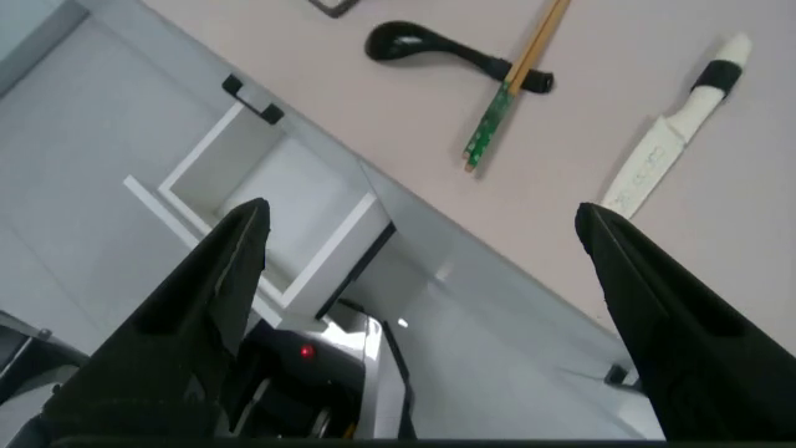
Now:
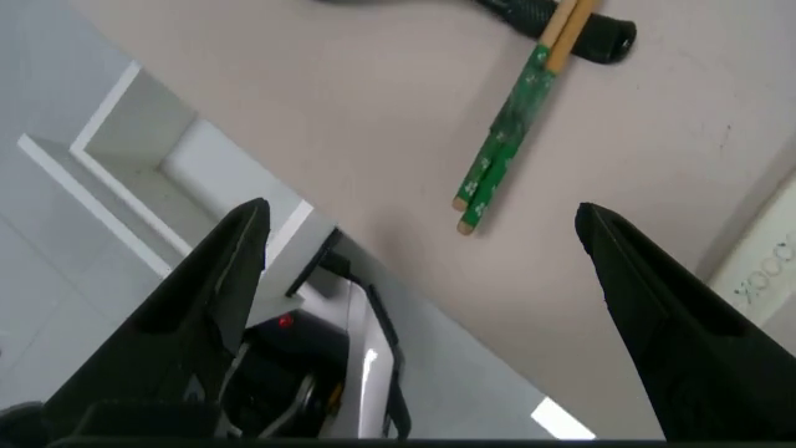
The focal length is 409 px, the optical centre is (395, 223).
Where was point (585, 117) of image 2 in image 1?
[533, 121]
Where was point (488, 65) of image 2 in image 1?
[476, 95]
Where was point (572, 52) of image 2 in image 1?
[521, 87]
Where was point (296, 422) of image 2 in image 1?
out of view
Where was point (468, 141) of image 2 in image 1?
[466, 134]
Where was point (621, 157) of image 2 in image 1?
[555, 142]
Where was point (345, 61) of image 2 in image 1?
[394, 94]
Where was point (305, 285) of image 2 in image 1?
[327, 315]
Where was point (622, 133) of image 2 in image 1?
[555, 129]
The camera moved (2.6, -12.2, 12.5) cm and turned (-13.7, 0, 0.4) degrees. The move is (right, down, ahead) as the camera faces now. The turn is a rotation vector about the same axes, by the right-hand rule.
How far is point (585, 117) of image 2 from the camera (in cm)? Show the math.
In image 1: (533, 121)
Lens distortion: small
Corrected for the turn = (533, 121) rotated by (13.7, 0, -0.4) degrees = (545, 7)
Parallax in y = 7 − 117 = -110 px
Pixels from centre = 7 − 223 = -216 px
Depth = (focal length × move down − pixels from centre × move ahead) / parallax = (409 × (-12.2) − (-216) × 12.5) / (-110) = (-4989.8 − (-2700)) / (-110) = -2289.8 / (-110) = 20.8 cm
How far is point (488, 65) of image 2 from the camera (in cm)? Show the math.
In image 1: (476, 95)
Lens distortion: small
Corrected for the turn = (476, 95) rotated by (13.7, 0, -0.4) degrees = (484, -24)
Parallax in y = -24 − 65 = -89 px
Pixels from centre = -24 − 223 = -247 px
Depth = (focal length × move down − pixels from centre × move ahead) / parallax = (409 × (-12.2) − (-247) × 12.5) / (-89) = (-4989.8 − (-3087.5)) / (-89) = -1902.3 / (-89) = 21.4 cm
